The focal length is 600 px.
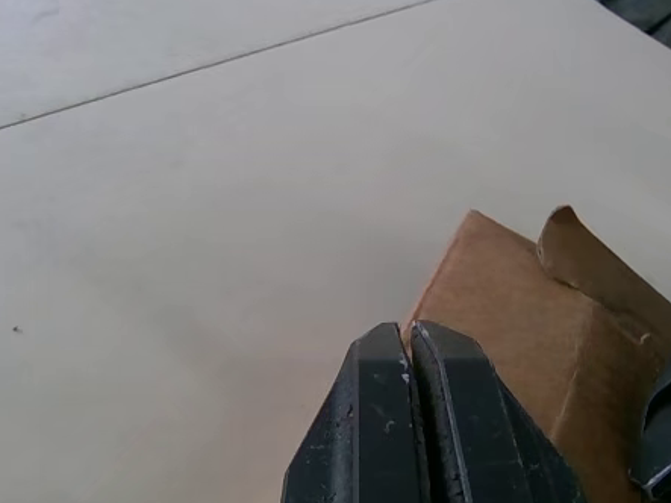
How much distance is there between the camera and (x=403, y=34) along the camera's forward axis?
13.70 inches

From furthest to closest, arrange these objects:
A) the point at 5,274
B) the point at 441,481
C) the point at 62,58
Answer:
1. the point at 62,58
2. the point at 5,274
3. the point at 441,481

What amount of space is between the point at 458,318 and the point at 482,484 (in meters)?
0.060

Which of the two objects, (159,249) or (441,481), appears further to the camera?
(159,249)

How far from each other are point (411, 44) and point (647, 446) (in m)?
0.284

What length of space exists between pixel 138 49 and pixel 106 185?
8.6 centimetres

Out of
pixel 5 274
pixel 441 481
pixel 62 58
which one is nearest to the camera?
pixel 441 481

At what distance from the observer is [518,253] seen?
0.428 ft

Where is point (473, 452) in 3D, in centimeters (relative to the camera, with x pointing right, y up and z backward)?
(1.5, -2.1, -6.1)

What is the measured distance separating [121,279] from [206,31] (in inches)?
6.06

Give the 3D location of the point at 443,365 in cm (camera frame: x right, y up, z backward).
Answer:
(1.3, -1.4, -7.4)

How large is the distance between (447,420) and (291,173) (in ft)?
0.570

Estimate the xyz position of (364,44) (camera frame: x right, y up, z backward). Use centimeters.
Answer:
(1.6, 10.8, -32.3)

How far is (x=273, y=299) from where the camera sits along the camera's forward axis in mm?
184

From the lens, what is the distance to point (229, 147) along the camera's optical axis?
230 millimetres

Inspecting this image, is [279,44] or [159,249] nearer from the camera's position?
[159,249]

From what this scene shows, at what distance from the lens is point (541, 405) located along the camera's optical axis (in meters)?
0.102

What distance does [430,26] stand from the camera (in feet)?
1.207

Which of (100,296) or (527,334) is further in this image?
(100,296)

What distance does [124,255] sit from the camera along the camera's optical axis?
18.0 centimetres

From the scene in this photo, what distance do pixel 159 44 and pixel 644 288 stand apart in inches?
8.55

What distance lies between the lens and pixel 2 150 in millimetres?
194

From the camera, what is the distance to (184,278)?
180 mm
